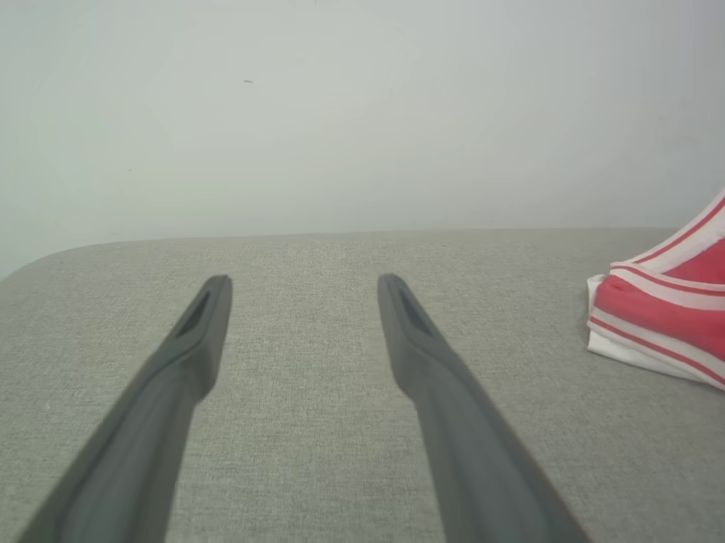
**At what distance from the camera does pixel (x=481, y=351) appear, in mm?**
270 mm

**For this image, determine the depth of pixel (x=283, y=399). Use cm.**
23.0 cm

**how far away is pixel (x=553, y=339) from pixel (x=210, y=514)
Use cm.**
24.7 cm

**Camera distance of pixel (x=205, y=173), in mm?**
556 mm

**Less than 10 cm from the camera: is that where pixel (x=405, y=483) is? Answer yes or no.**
no

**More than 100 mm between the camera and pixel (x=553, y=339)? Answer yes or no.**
yes

